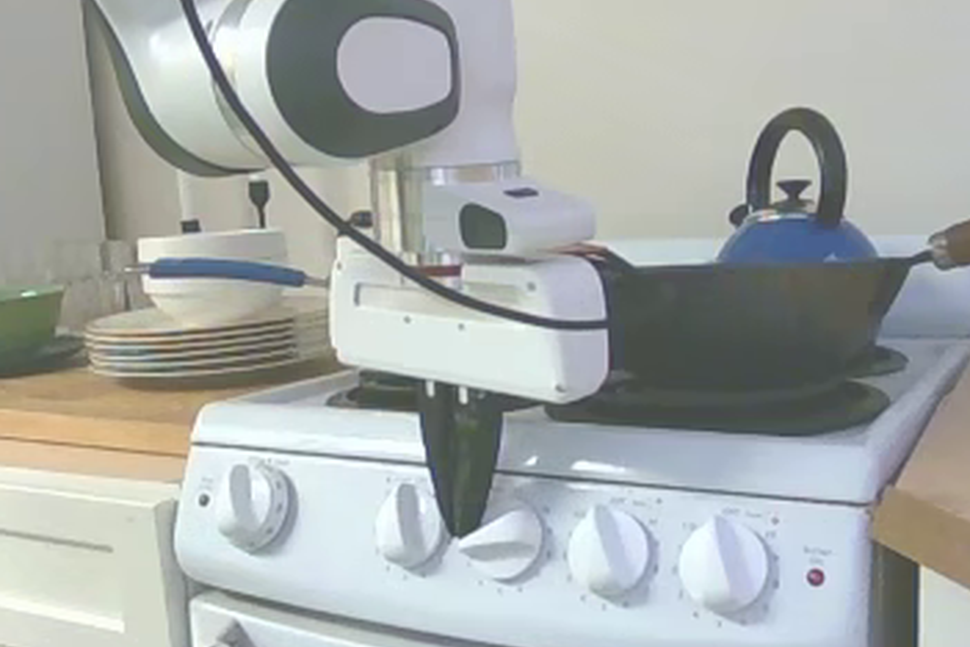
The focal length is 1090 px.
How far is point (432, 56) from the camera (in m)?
0.537
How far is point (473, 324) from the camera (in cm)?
60.5
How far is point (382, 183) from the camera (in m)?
0.598
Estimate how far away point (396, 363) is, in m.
0.655
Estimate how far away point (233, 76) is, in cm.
51.7
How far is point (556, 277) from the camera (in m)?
0.565
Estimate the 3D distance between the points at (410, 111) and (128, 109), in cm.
16.7
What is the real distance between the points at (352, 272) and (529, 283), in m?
0.153
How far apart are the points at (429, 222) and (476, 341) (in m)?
0.071
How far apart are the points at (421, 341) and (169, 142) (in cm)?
17.5
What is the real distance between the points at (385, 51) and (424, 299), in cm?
16.3
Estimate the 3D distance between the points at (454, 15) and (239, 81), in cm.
12.0
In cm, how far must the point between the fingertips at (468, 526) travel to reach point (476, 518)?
1.2
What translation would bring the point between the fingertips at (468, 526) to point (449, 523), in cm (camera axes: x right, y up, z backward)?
-1.1, 0.3, 0.6
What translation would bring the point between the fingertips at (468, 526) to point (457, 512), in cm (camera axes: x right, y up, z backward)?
-0.6, 1.1, 1.2
